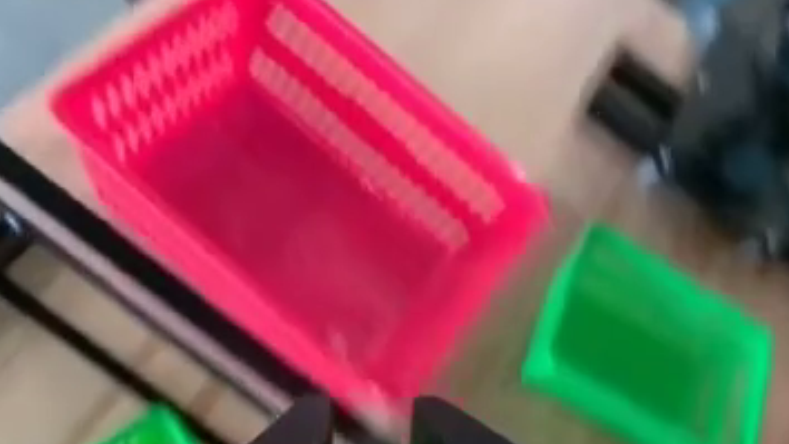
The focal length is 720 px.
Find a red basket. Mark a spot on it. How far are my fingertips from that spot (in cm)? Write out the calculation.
Where the fingertips would meet: at (384, 431), depth: about 11.0 cm
Red basket: at (299, 179), depth: about 31.4 cm
Forward = object depth - fingertip depth = 31.4 - 11.0 = 20.4 cm
Right of the fingertips: about -1.8 cm
Down from the fingertips: about -7.4 cm
Total distance = sqrt(forward^2 + right^2 + down^2) = sqrt(20.4^2 + (-1.8)^2 + (-7.4)^2) = 21.8 cm
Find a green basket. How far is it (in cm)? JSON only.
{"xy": [651, 355], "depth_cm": 51.8}
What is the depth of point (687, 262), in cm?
56.3
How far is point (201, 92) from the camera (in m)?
0.302
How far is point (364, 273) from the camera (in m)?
0.307
